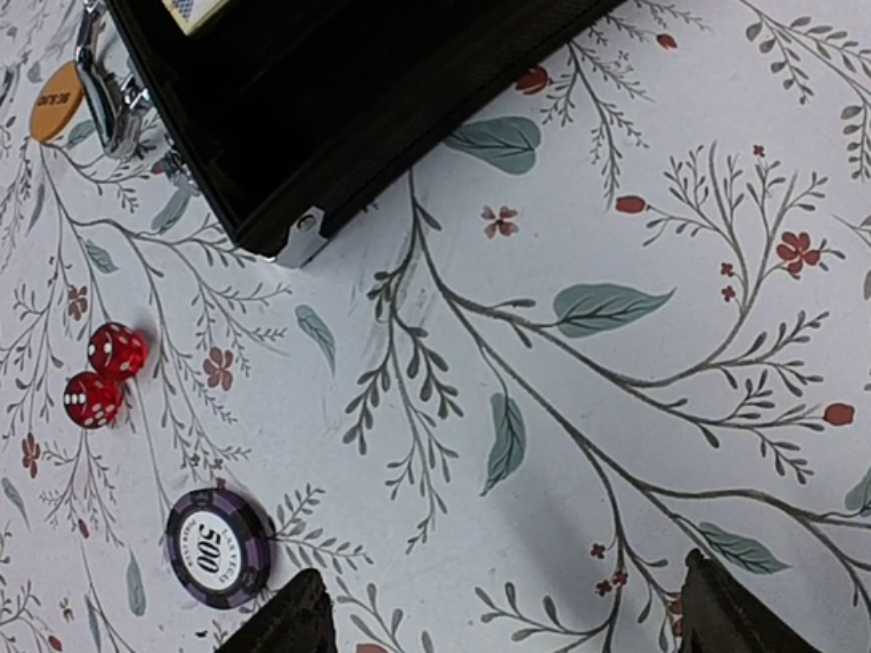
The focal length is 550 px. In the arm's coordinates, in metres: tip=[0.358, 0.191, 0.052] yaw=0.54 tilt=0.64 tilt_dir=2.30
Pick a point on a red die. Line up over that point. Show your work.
Red die: at (91, 399)
Going straight down, the gripper lands at: (531, 544)
Error right in the picture ≈ -0.152 m
Error up in the picture ≈ 0.038 m
Picture right, in the arm's axes = (cos(yaw), sin(yaw)) = (cos(0.54), sin(0.54)) = (0.858, 0.514)
Picture up, in the arm's axes = (-sin(yaw), cos(yaw)) = (-0.514, 0.858)
Move = error right · picture right + error up · picture up = -0.152 · (0.858, 0.514) + 0.038 · (-0.514, 0.858) = (-0.150, -0.046) m
Target = tip + move = (0.358, 0.191) + (-0.150, -0.046) = (0.208, 0.145) m
Length of the move = √((-0.150)² + (-0.046)²) = 0.157 m
Lined up before the move (within 0.02 m)? 0.157 ≥ 0.02, so no
